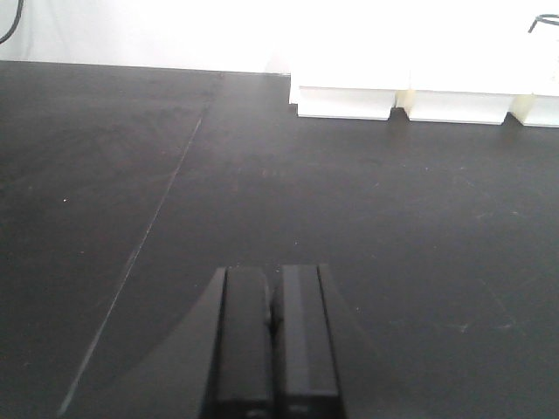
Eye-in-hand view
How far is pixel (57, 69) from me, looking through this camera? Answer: 76.6 cm
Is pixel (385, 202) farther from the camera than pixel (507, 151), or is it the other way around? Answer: pixel (507, 151)
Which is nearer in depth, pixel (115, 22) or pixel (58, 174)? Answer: pixel (58, 174)
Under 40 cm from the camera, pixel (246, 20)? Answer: no
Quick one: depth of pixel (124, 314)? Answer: 30.5 cm
